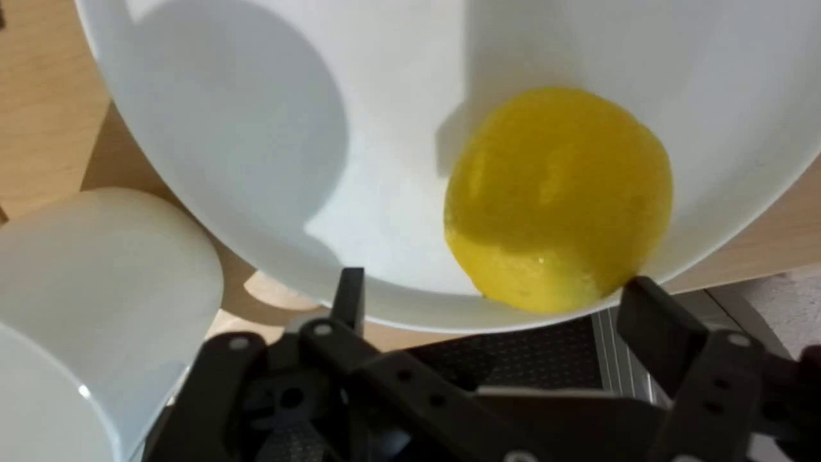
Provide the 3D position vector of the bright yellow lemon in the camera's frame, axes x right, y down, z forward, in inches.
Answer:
(1.7, -0.4, 5.6)
